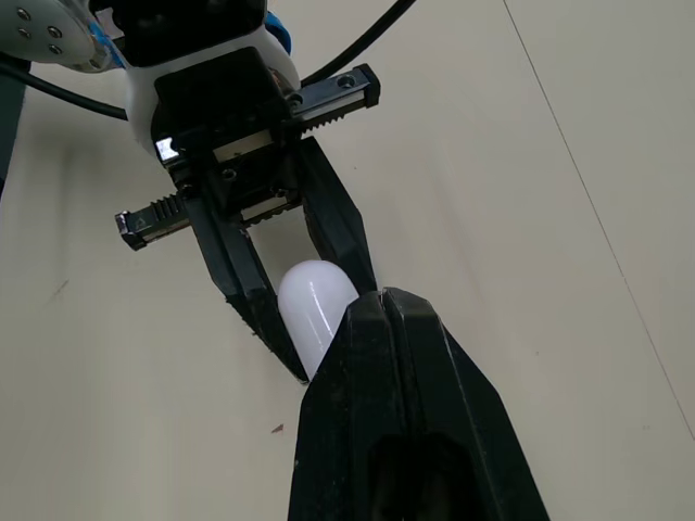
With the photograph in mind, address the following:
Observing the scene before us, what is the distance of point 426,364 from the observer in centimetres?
6.6

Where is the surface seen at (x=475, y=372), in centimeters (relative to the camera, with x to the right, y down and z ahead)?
(2.0, 1.8, 6.9)

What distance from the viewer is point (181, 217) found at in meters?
0.15

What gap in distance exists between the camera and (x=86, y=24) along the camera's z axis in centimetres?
19.3

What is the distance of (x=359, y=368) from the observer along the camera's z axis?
66mm

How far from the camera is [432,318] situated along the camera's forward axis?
7.6 centimetres

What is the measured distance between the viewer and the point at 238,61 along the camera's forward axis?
0.423 feet

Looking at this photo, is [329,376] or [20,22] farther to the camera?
[20,22]

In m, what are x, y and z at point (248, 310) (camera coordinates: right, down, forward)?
(-0.031, 0.015, 0.130)

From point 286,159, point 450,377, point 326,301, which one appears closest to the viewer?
point 450,377

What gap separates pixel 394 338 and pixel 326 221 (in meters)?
0.08

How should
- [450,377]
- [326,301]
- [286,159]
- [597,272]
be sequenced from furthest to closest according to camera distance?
[597,272] > [286,159] > [326,301] > [450,377]

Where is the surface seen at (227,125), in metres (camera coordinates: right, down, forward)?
(-0.036, -0.041, 0.126)

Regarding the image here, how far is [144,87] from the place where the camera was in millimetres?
130

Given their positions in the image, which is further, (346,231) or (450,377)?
(346,231)

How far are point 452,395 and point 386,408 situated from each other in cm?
1.0

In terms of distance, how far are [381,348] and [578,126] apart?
311 mm

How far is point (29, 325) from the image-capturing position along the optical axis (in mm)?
248

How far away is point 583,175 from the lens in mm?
293

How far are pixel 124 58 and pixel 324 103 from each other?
6.0 centimetres

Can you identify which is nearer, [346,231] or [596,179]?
[346,231]

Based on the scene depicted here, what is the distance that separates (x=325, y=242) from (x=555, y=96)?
26.8 cm
